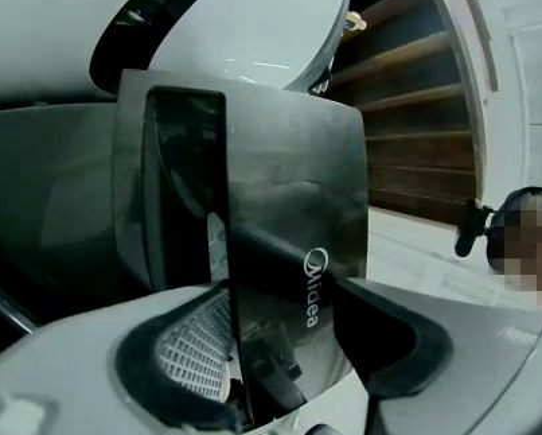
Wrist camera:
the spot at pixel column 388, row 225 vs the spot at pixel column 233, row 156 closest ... the spot at pixel column 233, row 156
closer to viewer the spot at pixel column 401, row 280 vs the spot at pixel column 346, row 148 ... the spot at pixel column 346, row 148
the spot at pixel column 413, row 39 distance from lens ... 66 cm
